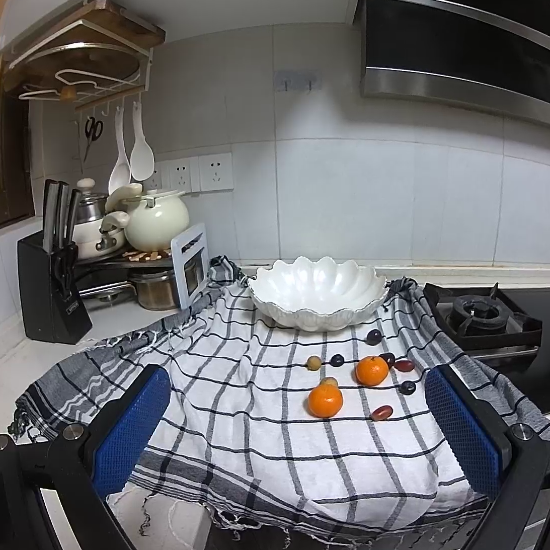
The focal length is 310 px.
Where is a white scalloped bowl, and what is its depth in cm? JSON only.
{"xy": [319, 296], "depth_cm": 69.4}
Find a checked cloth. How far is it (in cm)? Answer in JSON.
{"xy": [226, 404], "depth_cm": 39.1}
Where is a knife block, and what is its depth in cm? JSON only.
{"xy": [50, 284], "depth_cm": 45.0}
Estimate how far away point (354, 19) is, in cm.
52.9
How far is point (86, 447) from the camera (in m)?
0.062
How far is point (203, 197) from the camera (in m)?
0.735
